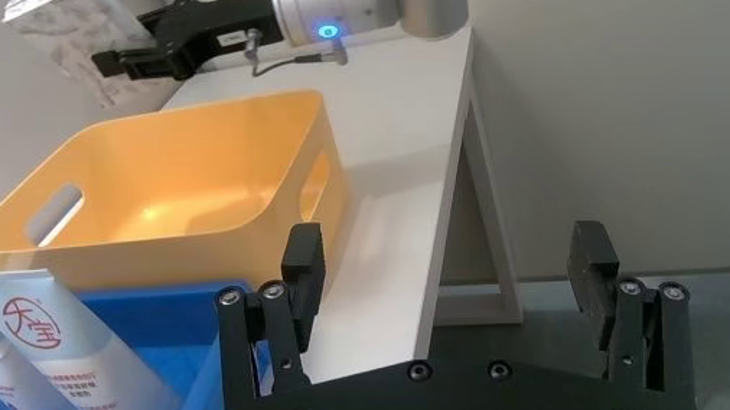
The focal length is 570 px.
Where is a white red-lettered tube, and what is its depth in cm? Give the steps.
Position in the image: (72, 357)
Opposite edges: (50, 380), (106, 323)
Span in pixels = √((106 - 50)² + (380 - 323)²) = 80 px
Actual span ≈ 5.4 cm
Depth = focal length · actual span / span in pixels = 570 · 5.4 / 80 = 38.5 cm
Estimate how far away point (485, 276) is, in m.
1.256
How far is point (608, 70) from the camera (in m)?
0.901
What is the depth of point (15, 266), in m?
0.497
